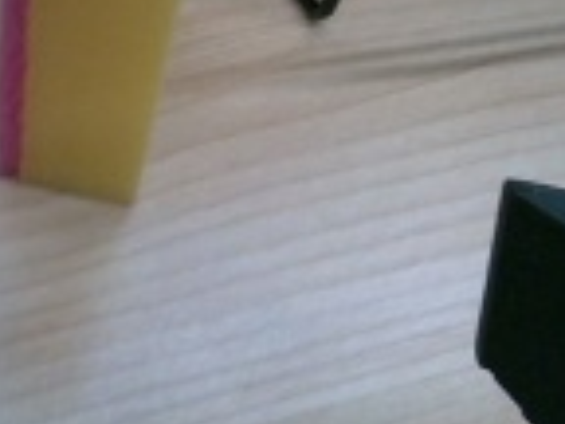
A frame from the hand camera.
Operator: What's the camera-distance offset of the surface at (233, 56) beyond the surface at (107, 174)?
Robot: 0.045 m.
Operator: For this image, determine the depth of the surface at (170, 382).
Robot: 0.161 m.
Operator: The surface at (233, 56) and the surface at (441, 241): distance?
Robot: 0.066 m.
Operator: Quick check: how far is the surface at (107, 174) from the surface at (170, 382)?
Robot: 0.044 m.
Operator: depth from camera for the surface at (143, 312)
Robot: 0.168 m.
